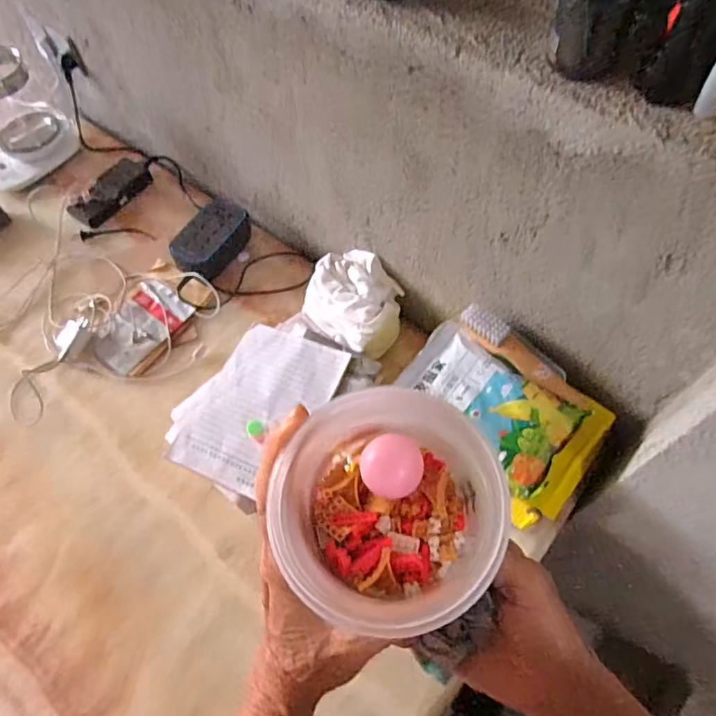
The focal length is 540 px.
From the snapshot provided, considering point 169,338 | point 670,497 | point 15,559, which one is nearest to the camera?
point 670,497

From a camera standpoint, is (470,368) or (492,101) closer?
(492,101)

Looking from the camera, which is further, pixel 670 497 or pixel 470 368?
pixel 470 368

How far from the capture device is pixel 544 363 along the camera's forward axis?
28.72 inches

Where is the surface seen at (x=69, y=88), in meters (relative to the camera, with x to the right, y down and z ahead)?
(-0.644, -0.602, 1.209)

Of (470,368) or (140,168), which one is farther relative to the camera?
(140,168)

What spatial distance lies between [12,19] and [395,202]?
1.11 m

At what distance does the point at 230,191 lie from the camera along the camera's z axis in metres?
1.08

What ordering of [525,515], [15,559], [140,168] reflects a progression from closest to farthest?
[525,515], [15,559], [140,168]

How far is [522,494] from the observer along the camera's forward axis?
25.51 inches

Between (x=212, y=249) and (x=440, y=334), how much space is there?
0.46 metres

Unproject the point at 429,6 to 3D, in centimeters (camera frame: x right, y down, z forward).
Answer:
(7.4, -36.3, 55.9)

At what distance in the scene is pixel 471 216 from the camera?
0.69m

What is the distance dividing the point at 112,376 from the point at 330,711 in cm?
60.0

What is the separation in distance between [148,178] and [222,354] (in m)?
0.47

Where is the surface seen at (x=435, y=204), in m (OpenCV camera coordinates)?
(0.102, -0.203, 0.715)

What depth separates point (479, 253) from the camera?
72.5 cm

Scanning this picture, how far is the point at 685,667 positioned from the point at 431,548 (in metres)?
0.99

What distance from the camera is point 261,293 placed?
38.73 inches

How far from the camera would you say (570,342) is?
2.359ft

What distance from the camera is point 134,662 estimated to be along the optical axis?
70.0 cm

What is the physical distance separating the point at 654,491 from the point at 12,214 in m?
1.20

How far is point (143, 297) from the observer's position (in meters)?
0.97
